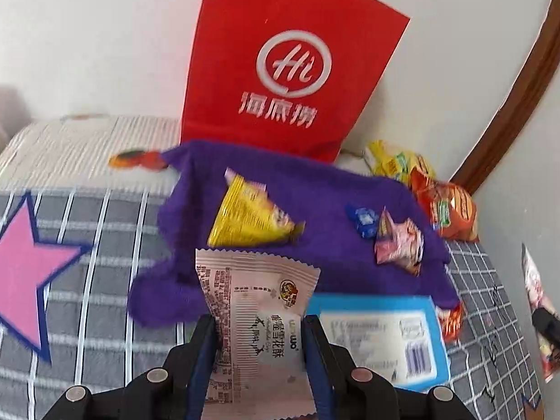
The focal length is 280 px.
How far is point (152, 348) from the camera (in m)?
0.20
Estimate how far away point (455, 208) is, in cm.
39.1
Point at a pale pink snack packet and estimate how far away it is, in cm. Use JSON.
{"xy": [256, 327], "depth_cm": 10.9}
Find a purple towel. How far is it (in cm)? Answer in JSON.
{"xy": [308, 195], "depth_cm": 35.3}
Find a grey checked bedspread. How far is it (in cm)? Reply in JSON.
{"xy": [36, 368], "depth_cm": 15.5}
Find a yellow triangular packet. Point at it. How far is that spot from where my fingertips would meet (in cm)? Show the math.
Where the fingertips would meet: at (257, 324), depth: about 13.1 cm
Yellow triangular packet: at (245, 213), depth: about 25.5 cm
Ahead = object depth - fingertip depth = 25.5 - 13.1 = 12.4 cm
Right of the fingertips: about -1.2 cm
Down from the fingertips: about -7.0 cm
Total distance = sqrt(ahead^2 + right^2 + down^2) = sqrt(12.4^2 + (-1.2)^2 + (-7.0)^2) = 14.3 cm
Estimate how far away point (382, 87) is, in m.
0.40
